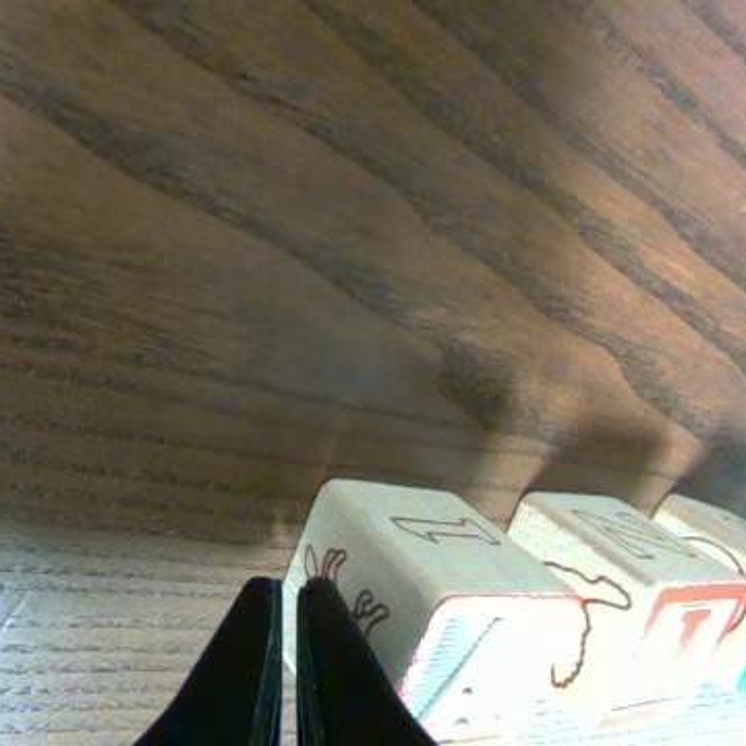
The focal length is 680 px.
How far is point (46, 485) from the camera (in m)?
0.088
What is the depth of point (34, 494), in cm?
8.7
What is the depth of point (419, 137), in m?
0.093
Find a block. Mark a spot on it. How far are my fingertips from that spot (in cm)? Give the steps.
Where the fingertips would meet: at (277, 612), depth ≈ 9.5 cm
Block: at (467, 612), depth ≈ 8.7 cm
Ahead = object depth - fingertip depth = 8.7 - 9.5 = -0.8 cm
Right of the fingertips ≈ 2.5 cm
Down from the fingertips ≈ -0.3 cm
Total distance = √(ahead² + right² + down²) = √((-0.8)² + 2.5² + (-0.3)²) = 2.6 cm
